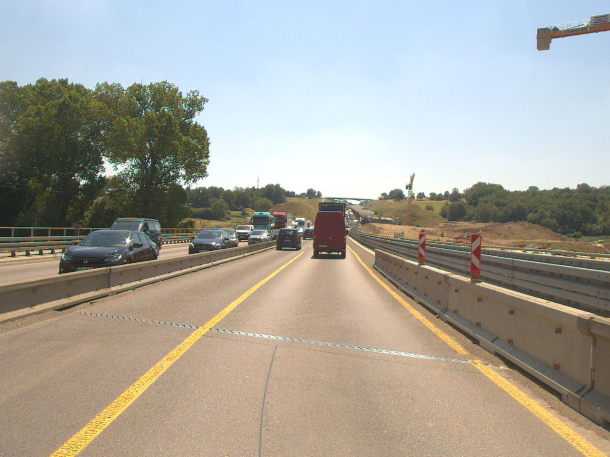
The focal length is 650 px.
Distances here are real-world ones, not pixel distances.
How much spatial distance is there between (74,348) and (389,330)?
4.74 metres

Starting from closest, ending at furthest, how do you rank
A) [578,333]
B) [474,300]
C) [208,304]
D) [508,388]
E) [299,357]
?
[578,333]
[508,388]
[299,357]
[474,300]
[208,304]

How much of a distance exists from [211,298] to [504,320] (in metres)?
7.74

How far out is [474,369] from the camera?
24.2ft

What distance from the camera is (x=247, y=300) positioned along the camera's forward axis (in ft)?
46.6

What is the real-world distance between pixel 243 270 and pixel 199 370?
58.5 feet

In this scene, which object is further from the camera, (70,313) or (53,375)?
(70,313)

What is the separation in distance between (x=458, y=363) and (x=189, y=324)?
458cm

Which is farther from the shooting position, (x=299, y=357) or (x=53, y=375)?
(x=299, y=357)

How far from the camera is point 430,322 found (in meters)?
11.2

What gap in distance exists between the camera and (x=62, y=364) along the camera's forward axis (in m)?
7.04

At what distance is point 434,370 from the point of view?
7.12 m

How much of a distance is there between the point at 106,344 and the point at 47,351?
776 millimetres

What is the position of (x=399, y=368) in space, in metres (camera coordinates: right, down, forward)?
(1.07, 1.51, 7.28)

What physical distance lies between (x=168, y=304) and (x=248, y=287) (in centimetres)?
448

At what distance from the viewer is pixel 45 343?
8251 mm

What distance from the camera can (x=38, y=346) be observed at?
26.9ft

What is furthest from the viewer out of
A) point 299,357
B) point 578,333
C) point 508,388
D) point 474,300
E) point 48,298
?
point 48,298

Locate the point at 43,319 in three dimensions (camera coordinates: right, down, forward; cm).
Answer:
(-416, 139, 1028)

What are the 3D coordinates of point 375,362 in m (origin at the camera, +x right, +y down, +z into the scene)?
(0.84, 1.51, 7.65)

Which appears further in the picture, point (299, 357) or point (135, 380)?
point (299, 357)

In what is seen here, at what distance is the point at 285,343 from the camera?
29.3 feet

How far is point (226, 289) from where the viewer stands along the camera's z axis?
55.1 ft
